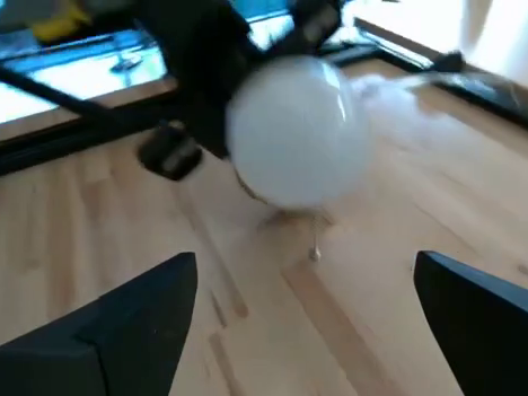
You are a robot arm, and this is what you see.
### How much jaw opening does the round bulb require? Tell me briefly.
Measured across, the round bulb comes to 53 mm.

